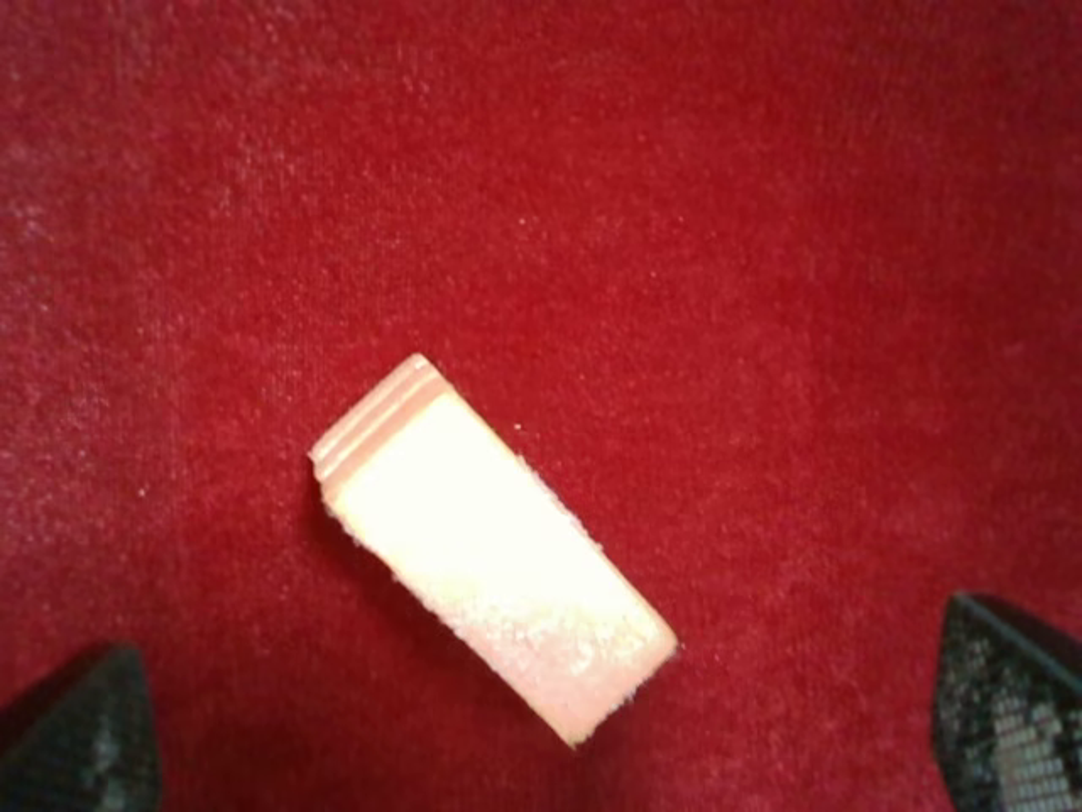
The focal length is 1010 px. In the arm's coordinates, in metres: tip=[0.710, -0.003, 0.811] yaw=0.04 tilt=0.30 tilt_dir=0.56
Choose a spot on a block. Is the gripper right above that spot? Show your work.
Block: at (423, 482)
Going straight down, the gripper lands at: (492, 538)
Gap right in the image ≈ -0.011 m
Gap up in the image ≈ 0.010 m
Image right, in the arm's axes = (cos(yaw), sin(yaw)) = (cos(0.04), sin(0.04)) = (0.999, 0.040)
Image up, in the arm's axes = (-sin(yaw), cos(yaw)) = (-0.040, 0.999)
Move = gap right * image right + gap up * image up = -0.011 * (0.999, 0.040) + 0.010 * (-0.040, 0.999) = (-0.011, 0.010) m
New position = tip + move = (0.710, -0.003) + (-0.011, 0.010) = (0.699, 0.007) m
Length of the move = sqrt((-0.011)^2 + 0.010^2) = 0.015 m
Lined up (within 0.02 m)? 0.015 < 0.02, so yes
